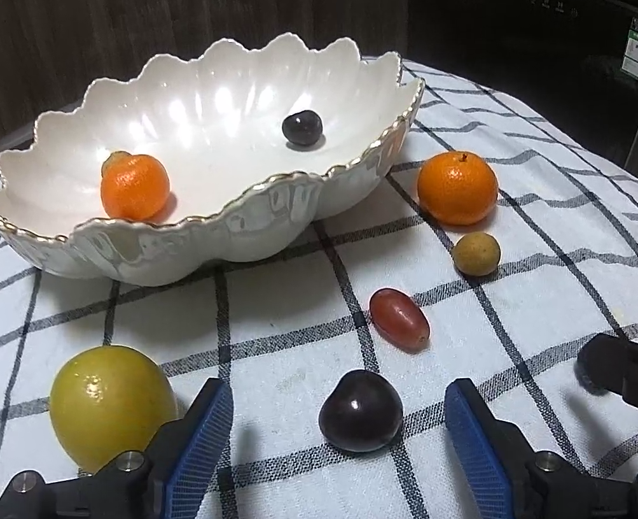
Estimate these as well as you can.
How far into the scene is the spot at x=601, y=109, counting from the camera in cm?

Approximately 43 cm.

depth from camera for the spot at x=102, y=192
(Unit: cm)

Approximately 20 cm.

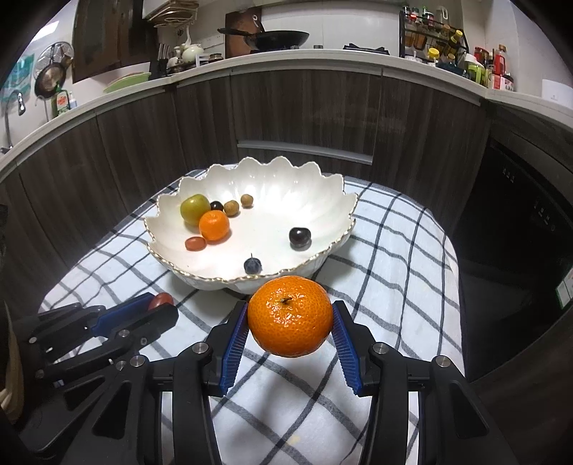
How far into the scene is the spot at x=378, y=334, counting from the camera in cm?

Approximately 20 cm.

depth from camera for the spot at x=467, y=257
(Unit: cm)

Approximately 57 cm.

